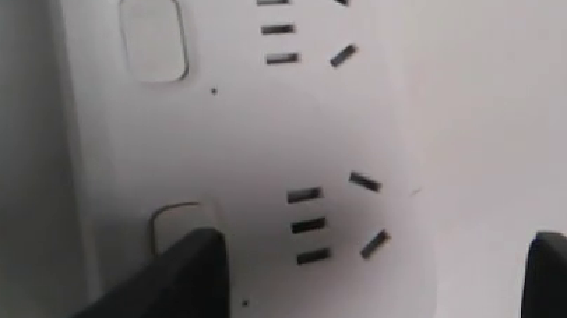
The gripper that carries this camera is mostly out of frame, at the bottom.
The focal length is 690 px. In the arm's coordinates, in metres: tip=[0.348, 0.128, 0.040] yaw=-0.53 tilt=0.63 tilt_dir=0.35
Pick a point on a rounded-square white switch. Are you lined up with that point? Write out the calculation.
Rounded-square white switch: pixel (151, 16)
Where the gripper would land if lowered vertically: (327, 298)
Offset right in the image: about -0.037 m
Offset up in the image: about 0.055 m
Image right, in the arm's axes = (cos(yaw), sin(yaw)) = (cos(-0.53), sin(-0.53)) = (0.863, -0.506)
Image up, in the arm's axes = (-sin(yaw), cos(yaw)) = (0.506, 0.863)
Move = offset right * image right + offset up * image up = -0.037 * (0.863, -0.506) + 0.055 * (0.506, 0.863) = (-0.004, 0.066) m
Goal = tip + move = (0.348, 0.128) + (-0.004, 0.066) = (0.344, 0.194) m
Distance to move = sqrt((-0.004)^2 + 0.066^2) = 0.066 m
Lined up (within 0.02 m)? 0.066 >= 0.02, so no
